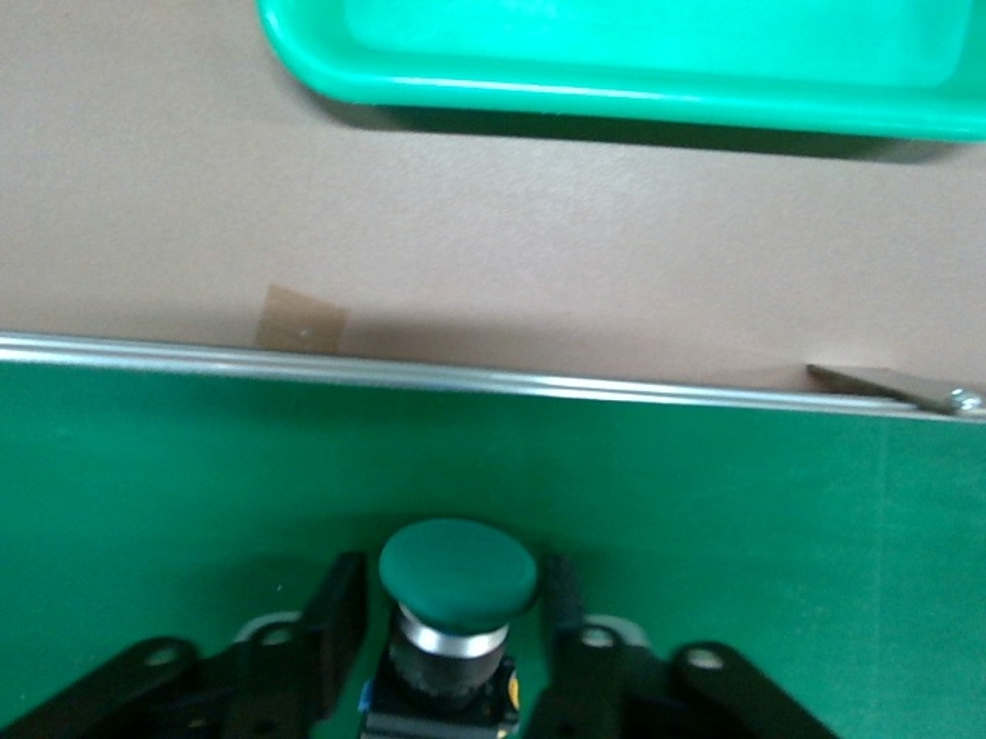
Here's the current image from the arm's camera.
**Question:** How wide is the green button located at (464, 576), so I know how far to open the claw? Use a full sentence.
**Answer:** Measured across, the green button located at (464, 576) comes to 35 mm.

